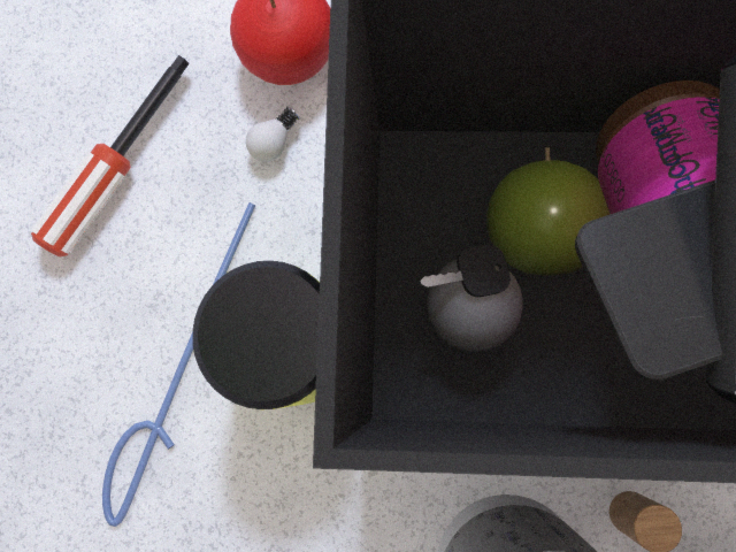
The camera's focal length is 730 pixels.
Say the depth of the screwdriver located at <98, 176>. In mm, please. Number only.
464
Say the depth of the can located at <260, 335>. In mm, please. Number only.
358
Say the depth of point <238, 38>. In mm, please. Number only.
447
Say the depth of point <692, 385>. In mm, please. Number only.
444
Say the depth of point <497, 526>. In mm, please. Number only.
359
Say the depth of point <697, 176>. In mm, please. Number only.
329
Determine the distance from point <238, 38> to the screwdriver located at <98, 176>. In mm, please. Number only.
125
